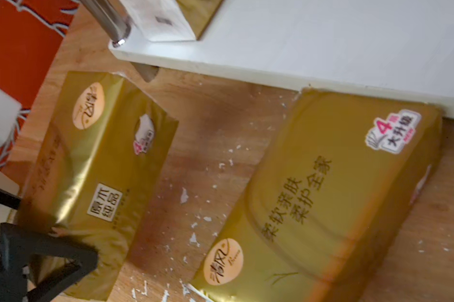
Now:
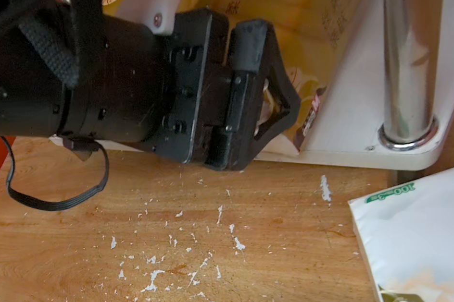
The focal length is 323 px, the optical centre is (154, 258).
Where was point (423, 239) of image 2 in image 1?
out of view
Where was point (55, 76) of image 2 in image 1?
moved
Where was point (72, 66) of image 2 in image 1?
moved
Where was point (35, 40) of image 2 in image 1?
moved
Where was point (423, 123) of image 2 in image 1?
out of view
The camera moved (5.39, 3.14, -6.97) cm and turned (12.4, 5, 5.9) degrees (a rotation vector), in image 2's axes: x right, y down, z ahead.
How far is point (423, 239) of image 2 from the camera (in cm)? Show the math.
In image 1: out of view, so can't triangulate
Depth by eye ≈ 18.9 cm
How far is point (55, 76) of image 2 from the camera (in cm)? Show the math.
In image 1: it moved, so can't triangulate
Depth by eye ≈ 13.8 cm
